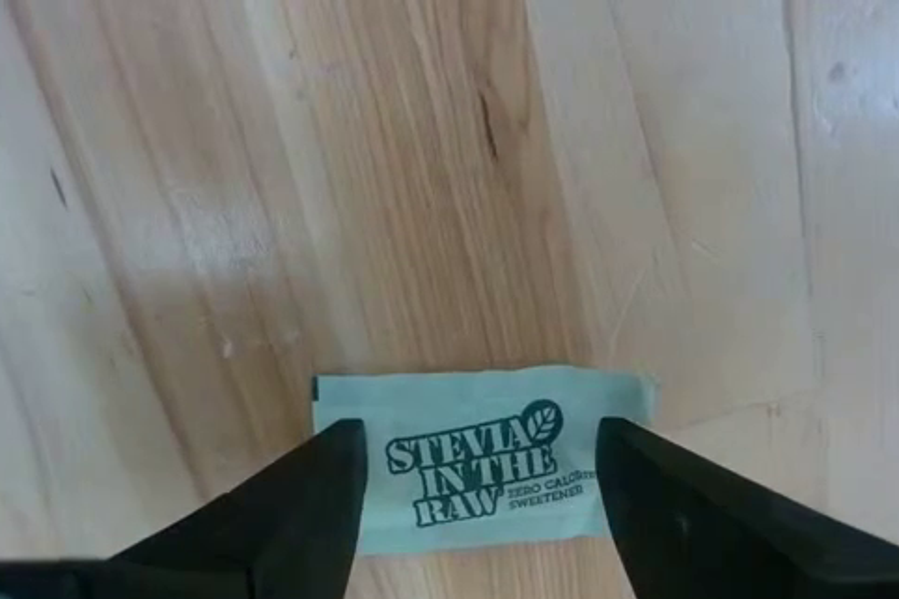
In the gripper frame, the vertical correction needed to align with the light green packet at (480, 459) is 2mm down.
